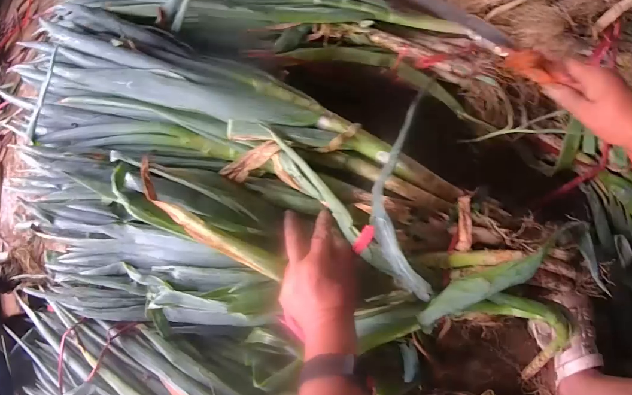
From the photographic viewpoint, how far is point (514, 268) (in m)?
0.357

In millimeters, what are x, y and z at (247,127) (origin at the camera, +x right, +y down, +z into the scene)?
(-80, -82, 421)

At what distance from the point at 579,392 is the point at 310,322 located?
453mm

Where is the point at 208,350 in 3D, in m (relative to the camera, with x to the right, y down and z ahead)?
(-0.149, 0.205, 0.454)

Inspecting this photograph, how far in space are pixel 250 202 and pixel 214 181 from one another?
51 millimetres

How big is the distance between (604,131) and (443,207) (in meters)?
0.203

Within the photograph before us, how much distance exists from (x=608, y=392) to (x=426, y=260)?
38.3 cm

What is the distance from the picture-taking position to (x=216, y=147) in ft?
1.441

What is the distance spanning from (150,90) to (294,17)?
226 millimetres

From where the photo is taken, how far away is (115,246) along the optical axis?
18.32 inches

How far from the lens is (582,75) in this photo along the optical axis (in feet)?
0.880

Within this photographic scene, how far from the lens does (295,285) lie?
0.380 metres

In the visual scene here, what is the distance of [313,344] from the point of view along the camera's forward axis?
0.366 meters

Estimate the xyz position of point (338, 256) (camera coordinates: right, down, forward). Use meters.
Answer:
(0.024, 0.063, 0.394)

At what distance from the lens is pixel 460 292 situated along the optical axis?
366mm

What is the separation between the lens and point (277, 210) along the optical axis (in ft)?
1.470

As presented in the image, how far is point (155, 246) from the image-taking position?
451mm
